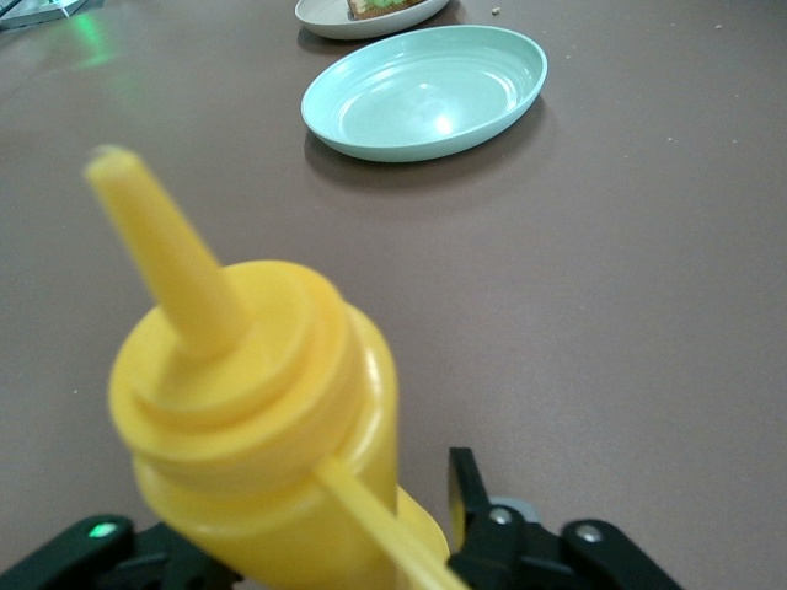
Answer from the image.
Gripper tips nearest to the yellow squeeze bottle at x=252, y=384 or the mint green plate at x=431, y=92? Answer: the yellow squeeze bottle
